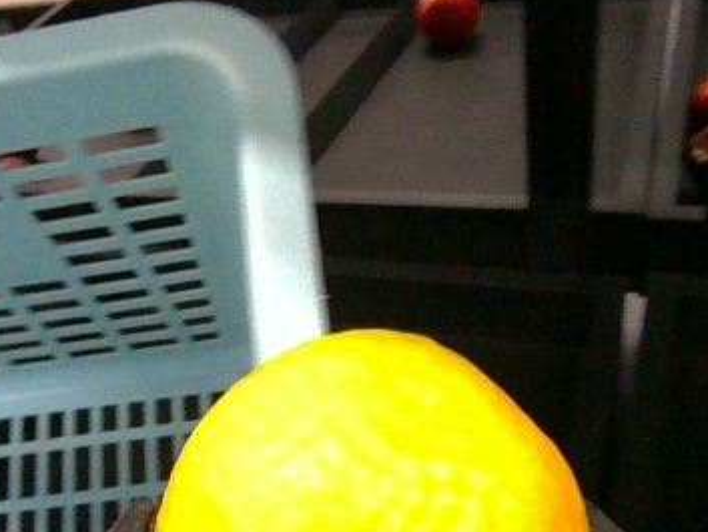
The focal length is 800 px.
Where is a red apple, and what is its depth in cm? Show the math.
Location: (448, 9)
Endpoints: (420, 31), (481, 0)
Size in the image = sqrt((481 - 420)^2 + (31 - 0)^2) = 68 px
Physical size ≈ 10.4 cm
Distance = focal length * physical size / size in the image = 800 * 10.4 / 68 = 122.4 cm
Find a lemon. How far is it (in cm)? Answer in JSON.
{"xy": [372, 520], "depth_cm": 7.2}
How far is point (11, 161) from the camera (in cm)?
26.4
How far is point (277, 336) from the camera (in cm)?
19.3
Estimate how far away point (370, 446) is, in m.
0.08
